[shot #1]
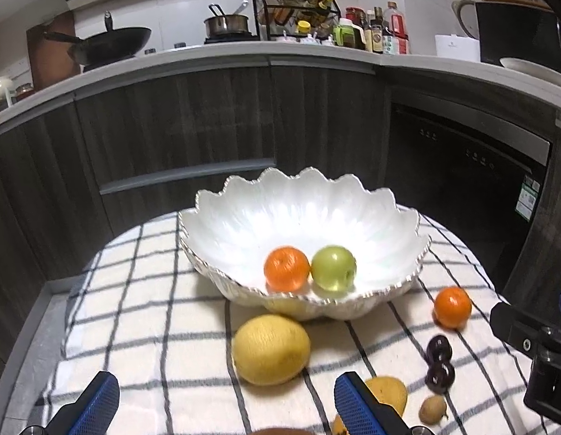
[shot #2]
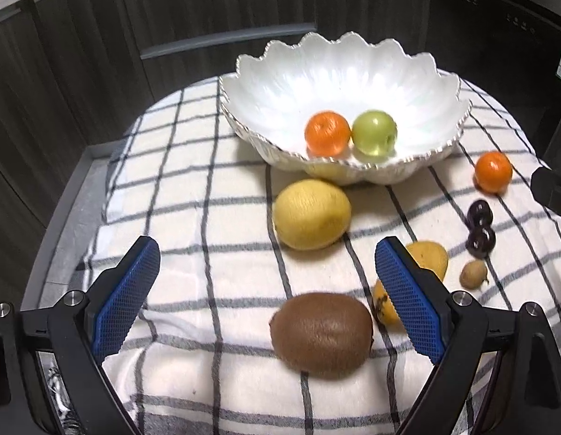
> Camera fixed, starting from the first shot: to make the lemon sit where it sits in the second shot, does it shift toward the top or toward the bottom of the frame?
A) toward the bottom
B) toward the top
B) toward the top
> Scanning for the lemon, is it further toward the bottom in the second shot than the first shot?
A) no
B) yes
A) no
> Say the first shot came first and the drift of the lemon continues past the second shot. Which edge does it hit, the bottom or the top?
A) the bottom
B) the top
B) the top
